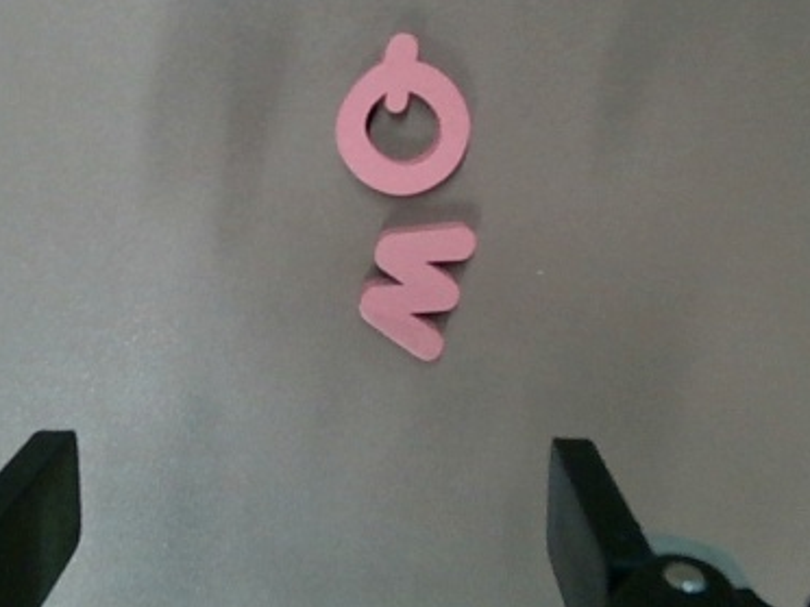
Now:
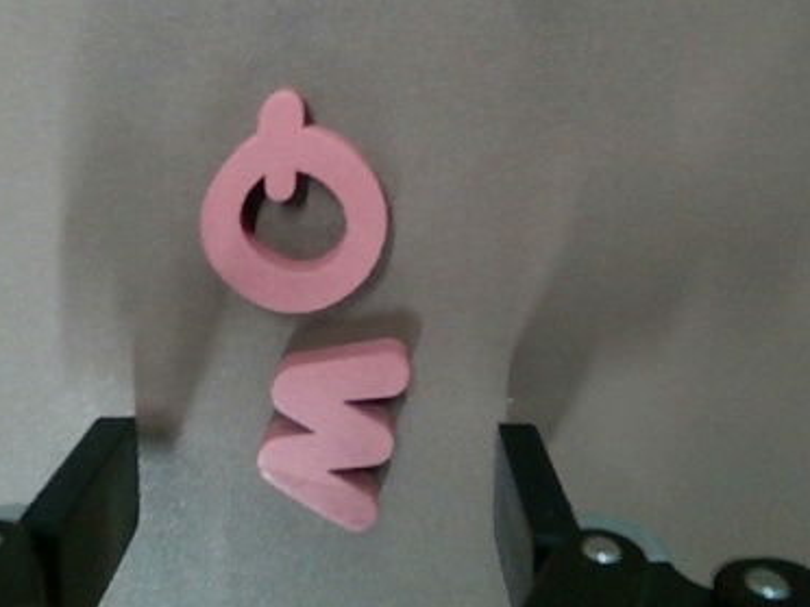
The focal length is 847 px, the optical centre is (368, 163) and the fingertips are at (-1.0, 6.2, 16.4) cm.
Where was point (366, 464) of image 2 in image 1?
[438, 309]
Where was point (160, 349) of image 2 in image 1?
[292, 216]
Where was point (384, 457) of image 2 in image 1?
[452, 305]
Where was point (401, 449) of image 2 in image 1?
[462, 301]
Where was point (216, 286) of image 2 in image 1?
[342, 169]
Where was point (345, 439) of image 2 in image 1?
[424, 291]
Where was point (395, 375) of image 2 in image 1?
[465, 245]
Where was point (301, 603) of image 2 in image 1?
[379, 416]
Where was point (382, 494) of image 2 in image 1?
[447, 332]
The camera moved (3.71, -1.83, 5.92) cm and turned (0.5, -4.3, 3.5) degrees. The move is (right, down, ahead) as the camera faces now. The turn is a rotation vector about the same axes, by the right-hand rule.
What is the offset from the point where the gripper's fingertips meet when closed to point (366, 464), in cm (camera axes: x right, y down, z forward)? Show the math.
In image 1: (438, 309)
Lens distortion: small
With the camera's turn undone = (438, 309) rotated by (-0.5, 4.3, -3.5) degrees = (512, 311)
Parallax in y = 311 - 464 = -153 px
Pixels from centre = 311 - 163 = 148 px
Depth = (focal length * move down - pixels from centre * move ahead) / parallax = (847 * (-1.83) - 148 * 5.92) / (-153) = (-1550.01 - 876.16) / (-153) = -2426.17 / (-153) = 15.9 cm
Right of the camera = (x - centre x) * depth / focal length = (366 - 368) * 15.9 / 847 = 0.0 cm
Down from the camera = (y - centre y) * depth / focal length = (464 - 163) * 15.9 / 847 = 5.7 cm
Offset = (right, down, depth) - fingertips = (0.0, 5.7, 15.9) - (-1.0, 6.2, 16.4) = (1.0, -0.5, -0.5) cm
Between the fingers? yes
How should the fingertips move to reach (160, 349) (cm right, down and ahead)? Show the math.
In image 1: (292, 216)
Lens distortion: small
With the camera's turn undone = (292, 216) rotated by (-0.5, 4.3, -3.5) degrees = (359, 226)
Parallax in x = 359 - 160 = 199 px
Pixels from centre = 359 - 368 = -9 px
Depth = (focal length * move right - pixels from centre * move ahead) / parallax = (847 * 3.71 - (-9) * 5.92) / 199 = (3142.37 - (-53.28)) / 199 = 3195.65 / 199 = 16.1 cm
Right of the camera = (x - centre x) * depth / focal length = (160 - 368) * 16.1 / 847 = -4.0 cm
Down from the camera = (y - centre y) * depth / focal length = (349 - 163) * 16.1 / 847 = 3.5 cm
Offset = (right, down, depth) - fingertips = (-4.0, 3.5, 16.1) - (-1.0, 6.2, 16.4) = (-3.0, -2.7, -0.3) cm
Between the fingers? no
